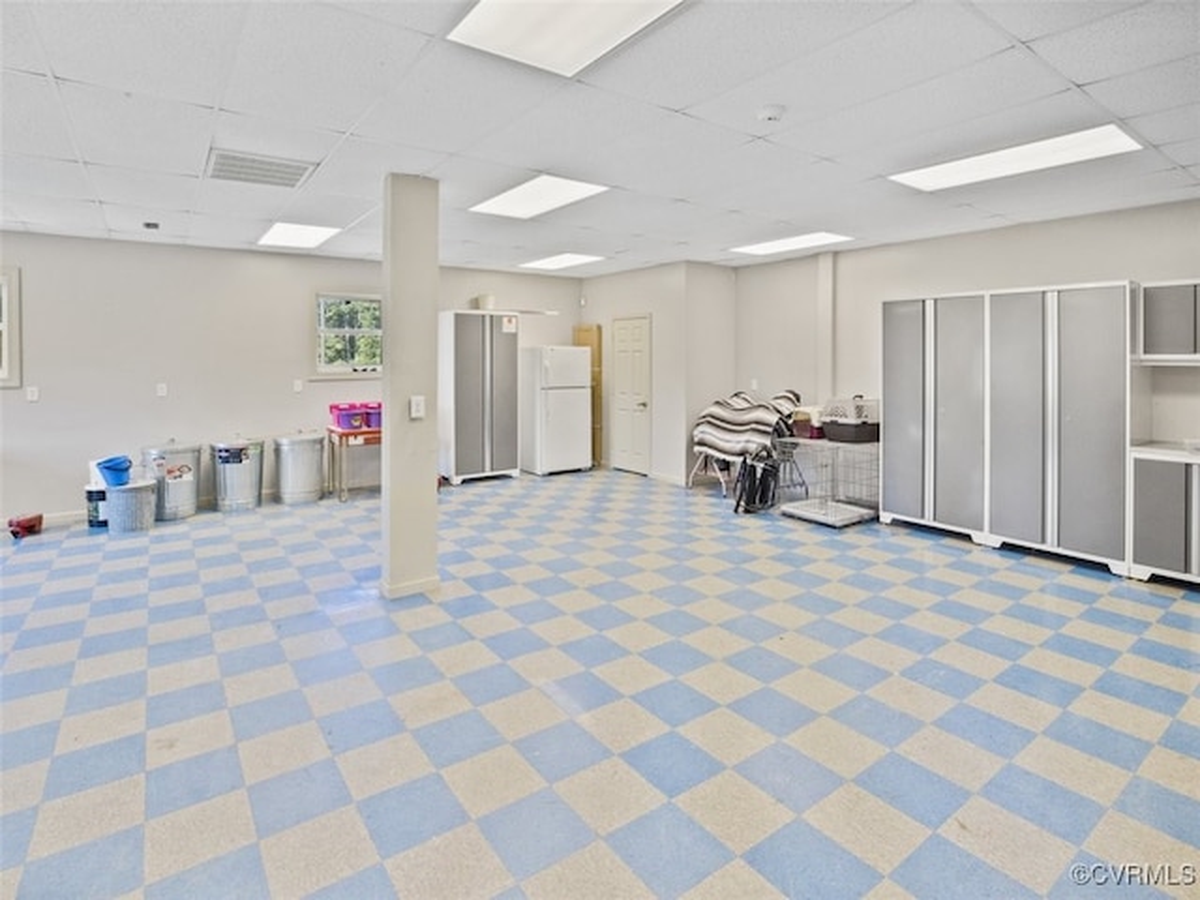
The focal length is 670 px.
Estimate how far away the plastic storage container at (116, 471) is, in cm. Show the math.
Edges: (95, 465), (132, 465)
True size: about 30.9 cm
Apparent size = 132 - 95 = 37 px
Depth = focal length * true size / apparent size = 670 * 30.9 / 37 = 559.5 cm
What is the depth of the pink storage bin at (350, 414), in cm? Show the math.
Edges: (329, 413), (367, 413)
True size: about 40.1 cm
Apparent size = 367 - 329 = 38 px
Depth = focal length * true size / apparent size = 670 * 40.1 / 38 = 707.0 cm
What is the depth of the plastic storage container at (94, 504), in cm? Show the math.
Edges: (94, 486), (96, 528)
True size: about 36.1 cm
Apparent size = sqrt((96 - 94)^2 + (528 - 486)^2) = 42 px
Depth = focal length * true size / apparent size = 670 * 36.1 / 42 = 575.9 cm
